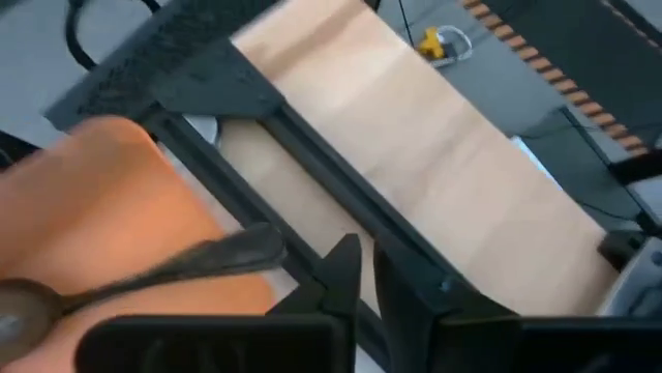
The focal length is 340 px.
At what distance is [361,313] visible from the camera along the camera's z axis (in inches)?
8.11

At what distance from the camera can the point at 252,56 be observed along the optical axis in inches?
9.74

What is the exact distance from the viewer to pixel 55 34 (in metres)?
1.094

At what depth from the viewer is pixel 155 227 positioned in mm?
209

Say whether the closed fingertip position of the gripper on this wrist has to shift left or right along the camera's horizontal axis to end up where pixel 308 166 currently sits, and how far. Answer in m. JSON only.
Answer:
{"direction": "left", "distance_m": 0.026}

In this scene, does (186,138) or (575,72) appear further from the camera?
(575,72)

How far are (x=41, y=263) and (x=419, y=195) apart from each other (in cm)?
23.8

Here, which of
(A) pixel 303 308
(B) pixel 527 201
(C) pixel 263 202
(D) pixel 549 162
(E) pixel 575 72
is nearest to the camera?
(A) pixel 303 308

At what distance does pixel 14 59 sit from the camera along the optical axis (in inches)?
41.70

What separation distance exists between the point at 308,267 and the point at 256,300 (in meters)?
0.039

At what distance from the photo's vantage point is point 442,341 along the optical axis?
5.6 cm

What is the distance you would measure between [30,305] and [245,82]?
17.3 cm

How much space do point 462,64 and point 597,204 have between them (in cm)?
65.2

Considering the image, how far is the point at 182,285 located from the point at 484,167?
0.739 feet

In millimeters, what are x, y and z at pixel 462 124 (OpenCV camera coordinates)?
(101, -49, 258)

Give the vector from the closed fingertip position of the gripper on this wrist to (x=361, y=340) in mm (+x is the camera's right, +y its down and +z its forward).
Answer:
(7, 75, 96)

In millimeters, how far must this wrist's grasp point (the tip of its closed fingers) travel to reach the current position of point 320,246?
116

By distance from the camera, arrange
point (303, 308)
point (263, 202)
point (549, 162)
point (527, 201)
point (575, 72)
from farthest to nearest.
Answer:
point (575, 72) > point (549, 162) > point (527, 201) > point (263, 202) > point (303, 308)

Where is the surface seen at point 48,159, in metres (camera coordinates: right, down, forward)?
(-0.137, -0.014, 0.159)

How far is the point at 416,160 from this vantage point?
0.246m

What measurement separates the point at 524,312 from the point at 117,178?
282 mm

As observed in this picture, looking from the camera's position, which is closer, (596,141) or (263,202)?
(263,202)

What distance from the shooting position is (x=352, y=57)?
0.259 m

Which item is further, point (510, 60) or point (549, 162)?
point (510, 60)

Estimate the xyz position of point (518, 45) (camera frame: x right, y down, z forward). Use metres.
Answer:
(0.699, -0.539, 1.245)

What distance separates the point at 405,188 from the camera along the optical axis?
0.240 meters

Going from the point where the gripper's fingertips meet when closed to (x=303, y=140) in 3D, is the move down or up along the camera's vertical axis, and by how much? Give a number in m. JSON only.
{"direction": "up", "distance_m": 0.050}
